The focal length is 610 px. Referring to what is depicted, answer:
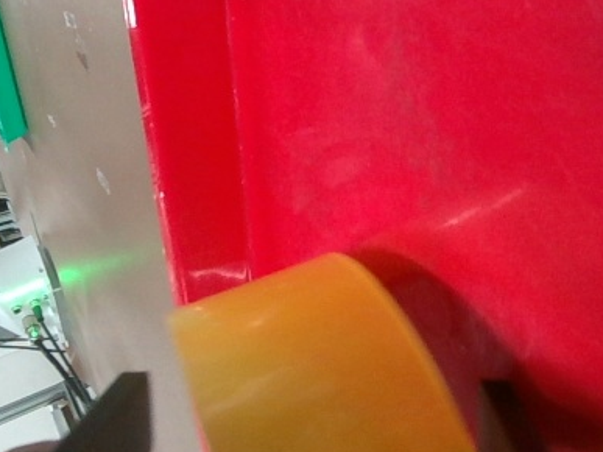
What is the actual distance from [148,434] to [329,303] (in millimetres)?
59

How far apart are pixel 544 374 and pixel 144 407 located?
94mm

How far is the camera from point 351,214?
0.183 m

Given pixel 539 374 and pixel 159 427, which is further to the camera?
pixel 159 427

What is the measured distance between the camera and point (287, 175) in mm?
212

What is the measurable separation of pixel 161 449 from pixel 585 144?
631 mm

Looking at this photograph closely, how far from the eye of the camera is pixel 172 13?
209mm

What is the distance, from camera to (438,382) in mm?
127

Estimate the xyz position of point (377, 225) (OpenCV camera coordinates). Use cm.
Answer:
(2.2, 0.0, 17.1)

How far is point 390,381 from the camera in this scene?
12.6 cm

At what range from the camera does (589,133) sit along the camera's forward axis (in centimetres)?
10.2

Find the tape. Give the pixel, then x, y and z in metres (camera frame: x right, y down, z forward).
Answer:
(329,407), at (0.006, 0.036, 0.123)

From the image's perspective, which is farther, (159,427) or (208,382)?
(159,427)

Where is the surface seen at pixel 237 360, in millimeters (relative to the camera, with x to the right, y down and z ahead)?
(-13, 28, 133)

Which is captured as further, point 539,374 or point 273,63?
point 273,63

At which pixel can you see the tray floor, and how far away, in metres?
(514, 31), 0.109 metres

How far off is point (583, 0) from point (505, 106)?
2.7cm

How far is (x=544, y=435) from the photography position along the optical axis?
137 mm

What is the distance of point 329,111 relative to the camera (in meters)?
0.176
